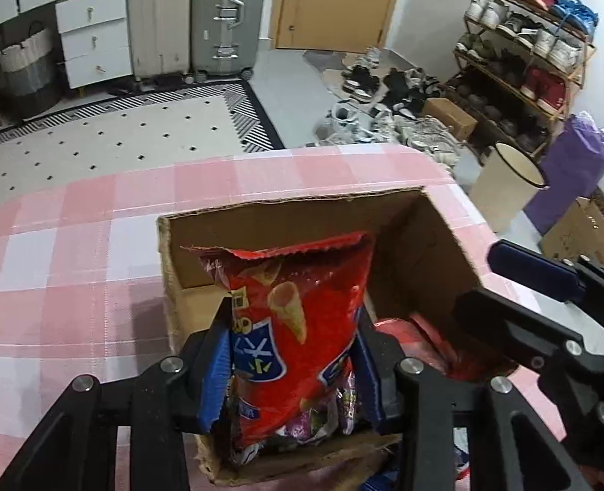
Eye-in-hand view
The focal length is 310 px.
the pink checked tablecloth at pixel (52, 274) or point (168, 82) farther away: point (168, 82)
depth reading for point (380, 49) (cm): 212
shoe rack position in the image: (527, 44)
closest between point (242, 264) and point (469, 130): point (242, 264)
viewer distance to the tall red chip bag (cm): 9
open cardboard box (x, y): (447, 233)
